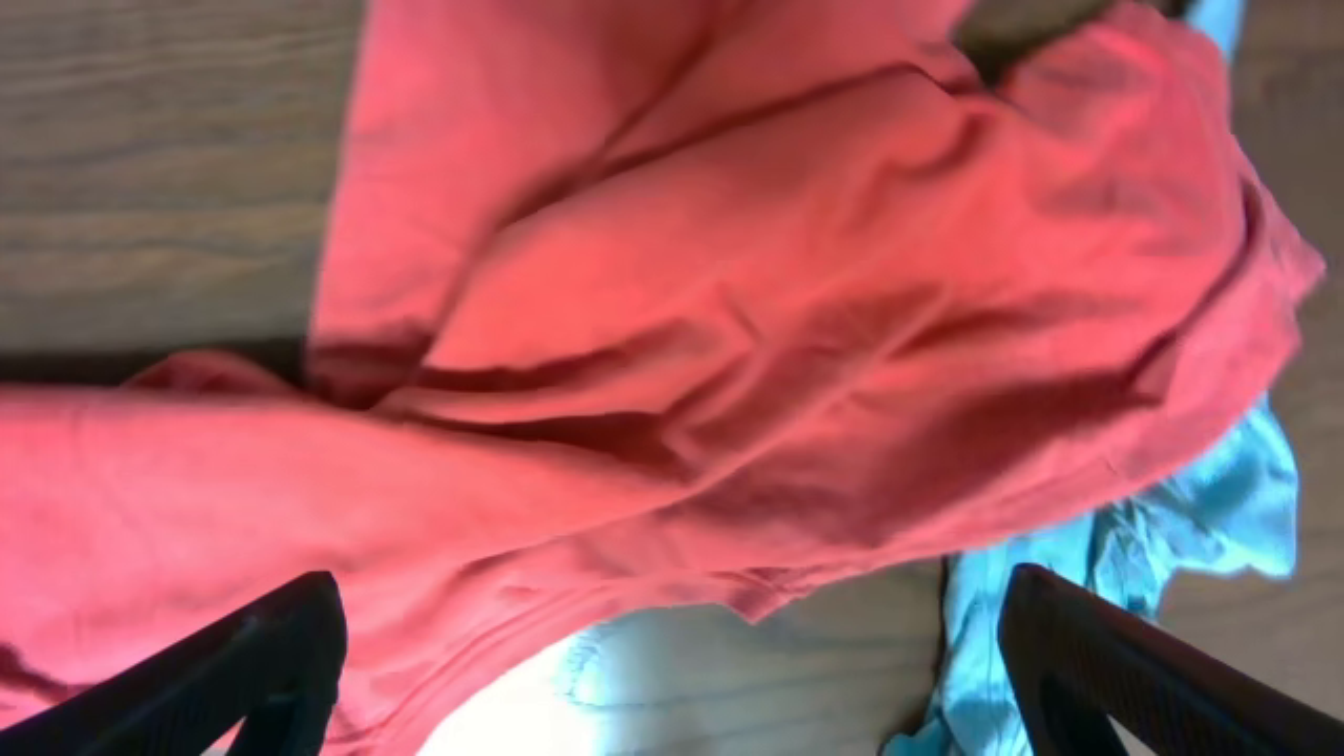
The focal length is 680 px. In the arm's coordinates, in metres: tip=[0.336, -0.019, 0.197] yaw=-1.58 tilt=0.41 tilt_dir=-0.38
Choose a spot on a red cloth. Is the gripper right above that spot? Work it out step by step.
Red cloth: at (790, 311)
Spot straight below the gripper: (594, 433)
Offset right in the picture ≈ 0.087 m
Offset up in the picture ≈ 0.055 m
Picture right, in the arm's axes = (cos(yaw), sin(yaw)) = (cos(-1.58), sin(-1.58)) = (-0.009, -1.000)
Picture up, in the arm's axes = (-sin(yaw), cos(yaw)) = (1.000, -0.009)
Move = offset right × picture right + offset up × picture up = 0.087 × (-0.009, -1.000) + 0.055 × (1.000, -0.009) = (0.054, -0.087) m
New position = tip + move = (0.336, -0.019) + (0.054, -0.087) = (0.390, -0.106) m
Length of the move = √(0.054² + (-0.087)²) = 0.102 m
Lined up (within 0.02 m)? 0.102 ≥ 0.02, so no
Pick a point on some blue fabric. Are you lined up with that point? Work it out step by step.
Blue fabric: at (1210, 523)
Spot straight below the gripper: (594, 433)
Offset right in the picture ≈ 0.277 m
Offset up in the picture ≈ -0.040 m
Picture right, in the arm's axes = (cos(yaw), sin(yaw)) = (cos(-1.58), sin(-1.58)) = (-0.009, -1.000)
Picture up, in the arm's axes = (-sin(yaw), cos(yaw)) = (1.000, -0.009)
Move = offset right × picture right + offset up × picture up = 0.277 × (-0.009, -1.000) + (-0.040) × (1.000, -0.009) = (-0.042, -0.277) m
New position = tip + move = (0.336, -0.019) + (-0.042, -0.277) = (0.294, -0.296) m
Length of the move = √((-0.042)² + (-0.277)²) = 0.280 m
Lined up (within 0.02 m)? 0.280 ≥ 0.02, so no
